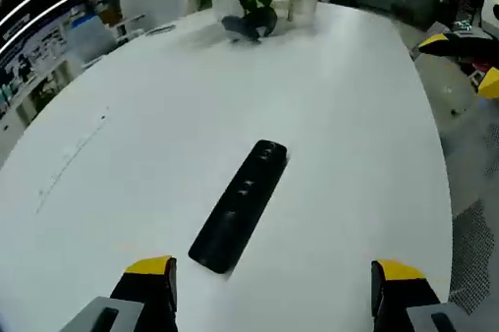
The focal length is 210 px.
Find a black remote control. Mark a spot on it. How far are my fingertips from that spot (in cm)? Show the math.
Where the fingertips would meet: pixel (272, 237), depth: about 12.4 cm
Black remote control: pixel (221, 241), depth: about 17.0 cm
Ahead = object depth - fingertip depth = 17.0 - 12.4 = 4.6 cm
Right of the fingertips: about -4.7 cm
Down from the fingertips: about 2.4 cm
Straight-line distance = sqrt(ahead^2 + right^2 + down^2) = sqrt(4.6^2 + (-4.7)^2 + 2.4^2) = 7.0 cm
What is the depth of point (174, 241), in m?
0.180
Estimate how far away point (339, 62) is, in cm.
43.1
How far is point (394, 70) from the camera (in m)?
0.438
